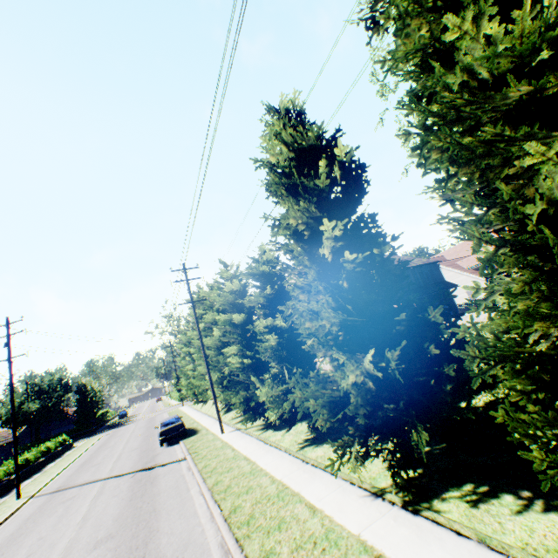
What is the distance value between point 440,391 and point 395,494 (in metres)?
2.77

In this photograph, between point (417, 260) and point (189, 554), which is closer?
point (189, 554)

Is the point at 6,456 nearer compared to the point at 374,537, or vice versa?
the point at 374,537

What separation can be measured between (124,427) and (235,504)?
45.0 m

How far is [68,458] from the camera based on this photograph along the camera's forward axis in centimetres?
2883

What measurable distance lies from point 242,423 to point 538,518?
43.7ft

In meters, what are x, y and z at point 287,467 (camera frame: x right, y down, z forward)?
(0.29, 6.54, 9.67)

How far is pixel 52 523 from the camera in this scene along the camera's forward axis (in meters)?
11.8

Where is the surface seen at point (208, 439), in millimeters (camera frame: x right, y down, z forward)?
(-4371, 10018, 17375)

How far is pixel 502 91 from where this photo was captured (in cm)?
360

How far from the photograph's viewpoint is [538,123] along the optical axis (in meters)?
3.62

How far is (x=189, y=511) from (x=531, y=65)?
42.6ft

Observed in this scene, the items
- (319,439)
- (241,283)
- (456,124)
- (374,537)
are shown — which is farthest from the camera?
(241,283)

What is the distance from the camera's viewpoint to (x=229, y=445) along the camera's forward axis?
14.7 m

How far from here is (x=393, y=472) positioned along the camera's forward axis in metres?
6.56

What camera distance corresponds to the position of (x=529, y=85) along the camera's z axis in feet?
12.3

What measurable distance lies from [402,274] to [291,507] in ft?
22.0

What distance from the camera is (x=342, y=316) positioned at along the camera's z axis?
25.4ft

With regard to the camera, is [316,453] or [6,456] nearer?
[316,453]

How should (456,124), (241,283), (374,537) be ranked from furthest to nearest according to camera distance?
(241,283) > (374,537) > (456,124)

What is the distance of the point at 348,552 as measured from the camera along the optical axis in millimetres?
5152

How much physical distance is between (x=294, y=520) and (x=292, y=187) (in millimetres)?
8963

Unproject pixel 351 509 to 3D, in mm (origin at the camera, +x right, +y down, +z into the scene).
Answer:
(1656, 5247, 6348)
